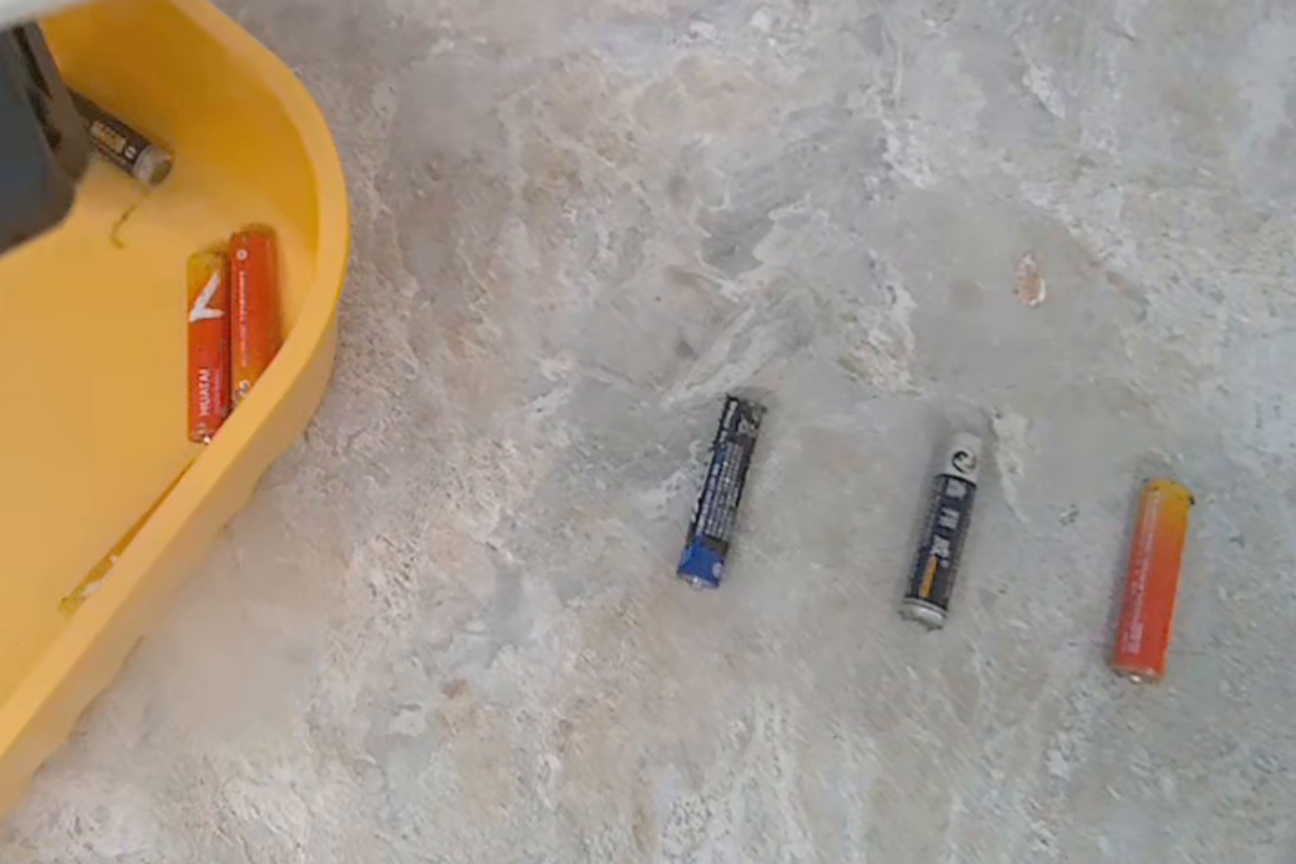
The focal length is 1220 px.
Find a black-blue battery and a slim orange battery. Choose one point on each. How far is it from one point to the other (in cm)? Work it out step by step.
Black-blue battery: pixel (704, 563), depth ≈ 28.2 cm
Slim orange battery: pixel (246, 277), depth ≈ 30.3 cm
Gap in the image plane ≈ 12.7 cm
Depth gap = 30.3 - 28.2 = 2.1 cm
Distance = sqrt(gap in the image plane^2 + depth gap^2) = sqrt(12.7^2 + 2.1^2) = 12.9 cm
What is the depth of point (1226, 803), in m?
0.271
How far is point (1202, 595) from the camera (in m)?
0.284
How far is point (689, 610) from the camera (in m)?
0.287
